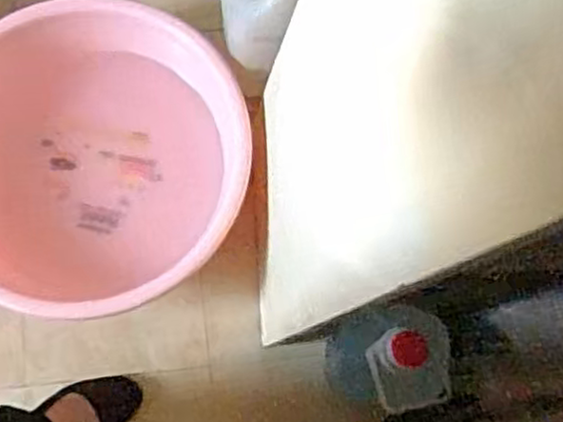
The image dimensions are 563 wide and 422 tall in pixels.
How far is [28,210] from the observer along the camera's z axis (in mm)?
1156

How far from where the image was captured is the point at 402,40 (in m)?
0.813

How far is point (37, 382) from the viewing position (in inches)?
43.65

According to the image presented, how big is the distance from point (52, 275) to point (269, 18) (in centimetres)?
53.5

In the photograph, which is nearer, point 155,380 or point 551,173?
point 551,173

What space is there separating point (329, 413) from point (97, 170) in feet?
1.803

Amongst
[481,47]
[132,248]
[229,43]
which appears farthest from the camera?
[132,248]

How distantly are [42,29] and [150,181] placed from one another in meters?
0.298

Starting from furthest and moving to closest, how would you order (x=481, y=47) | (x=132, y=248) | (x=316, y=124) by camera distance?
(x=132, y=248) → (x=316, y=124) → (x=481, y=47)

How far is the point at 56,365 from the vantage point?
3.689 feet

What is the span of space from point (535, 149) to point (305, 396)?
52.1cm

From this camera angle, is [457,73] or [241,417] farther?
[241,417]

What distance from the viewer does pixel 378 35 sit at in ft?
2.688

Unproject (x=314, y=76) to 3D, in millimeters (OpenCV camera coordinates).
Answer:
(41, -169, 887)

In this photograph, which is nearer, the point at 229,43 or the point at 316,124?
the point at 316,124

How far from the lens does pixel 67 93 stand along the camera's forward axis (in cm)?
116.9

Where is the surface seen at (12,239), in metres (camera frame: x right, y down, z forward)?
(-0.443, 0.046, 1.144)

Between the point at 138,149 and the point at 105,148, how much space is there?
0.184ft

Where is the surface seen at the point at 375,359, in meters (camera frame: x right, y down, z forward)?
(0.115, 0.184, 0.869)

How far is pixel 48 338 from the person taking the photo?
114.6cm

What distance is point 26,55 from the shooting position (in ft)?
3.761

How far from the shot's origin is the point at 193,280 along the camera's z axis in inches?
45.97

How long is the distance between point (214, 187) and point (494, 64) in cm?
52.2
